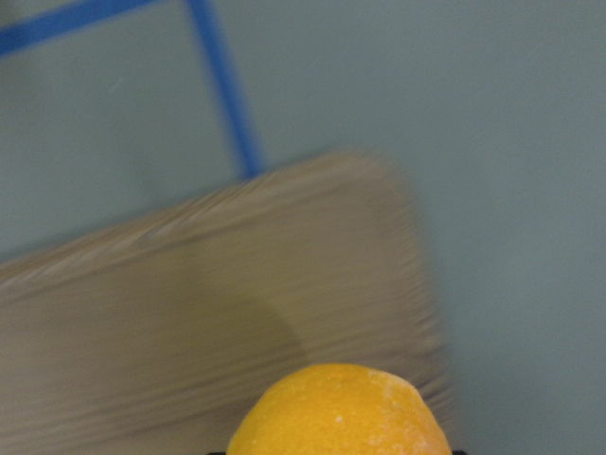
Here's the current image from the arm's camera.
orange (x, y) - (340, 412)
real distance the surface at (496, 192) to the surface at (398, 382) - 11 cm.
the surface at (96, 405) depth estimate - 19 cm.
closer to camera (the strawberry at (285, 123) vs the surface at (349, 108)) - No strawberry in view.
